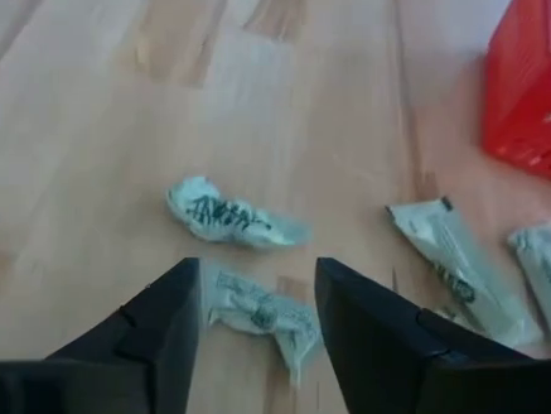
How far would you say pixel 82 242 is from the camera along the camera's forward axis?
0.13 metres

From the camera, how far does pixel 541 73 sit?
0.16 m

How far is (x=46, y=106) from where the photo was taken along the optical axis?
0.520 ft

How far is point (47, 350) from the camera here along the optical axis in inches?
4.51

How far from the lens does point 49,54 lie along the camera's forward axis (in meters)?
0.17

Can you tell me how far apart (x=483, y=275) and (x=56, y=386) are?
0.16 m

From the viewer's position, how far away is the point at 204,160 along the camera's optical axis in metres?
0.16

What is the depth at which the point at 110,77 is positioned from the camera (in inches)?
6.86

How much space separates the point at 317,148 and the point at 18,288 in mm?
127

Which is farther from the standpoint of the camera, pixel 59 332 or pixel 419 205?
pixel 419 205

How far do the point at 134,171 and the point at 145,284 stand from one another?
0.05 m

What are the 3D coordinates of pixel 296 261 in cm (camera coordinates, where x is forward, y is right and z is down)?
(15.2, 0.7, 2.0)

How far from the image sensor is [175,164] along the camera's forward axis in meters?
0.16

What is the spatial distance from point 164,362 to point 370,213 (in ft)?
0.40

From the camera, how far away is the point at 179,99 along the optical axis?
7.00 inches

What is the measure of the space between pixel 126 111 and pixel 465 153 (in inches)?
6.16

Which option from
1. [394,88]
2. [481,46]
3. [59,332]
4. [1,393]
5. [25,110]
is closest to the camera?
[1,393]

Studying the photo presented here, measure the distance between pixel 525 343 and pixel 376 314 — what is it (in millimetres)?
110

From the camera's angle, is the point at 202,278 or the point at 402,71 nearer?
the point at 202,278

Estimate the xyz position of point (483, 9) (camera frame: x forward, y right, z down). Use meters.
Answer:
(0.280, 0.132, -0.127)

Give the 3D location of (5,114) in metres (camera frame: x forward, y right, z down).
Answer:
(0.151, -0.107, -0.037)

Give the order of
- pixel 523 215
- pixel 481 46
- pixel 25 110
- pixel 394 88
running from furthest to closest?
pixel 481 46 → pixel 394 88 → pixel 523 215 → pixel 25 110

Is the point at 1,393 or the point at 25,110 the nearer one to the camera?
the point at 1,393
